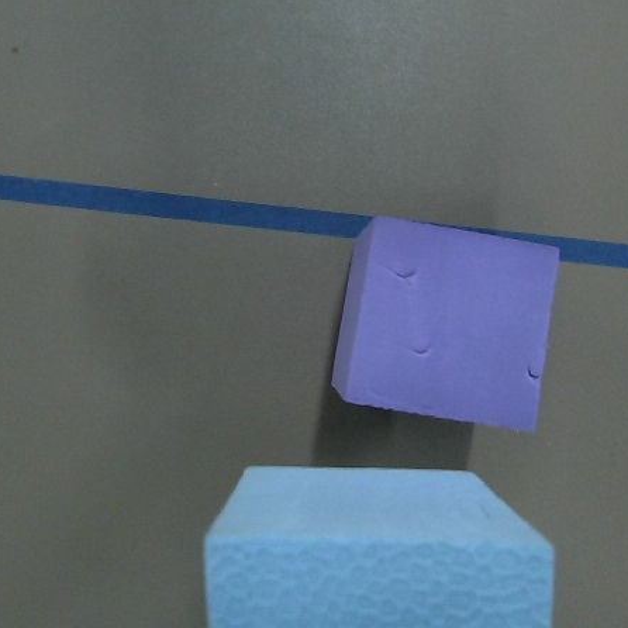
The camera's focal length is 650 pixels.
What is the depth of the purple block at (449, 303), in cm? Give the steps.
Actual size ~ 5.9 cm
Edges: (431, 414), (461, 231)
Size in the image = sqrt((461 - 431)**2 + (414 - 231)**2) = 185 px
Depth = focal length * actual size / size in the image = 650 * 5.9 / 185 = 20.7 cm
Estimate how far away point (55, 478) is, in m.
0.253
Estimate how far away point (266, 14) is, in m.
0.270
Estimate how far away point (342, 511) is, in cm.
12.6
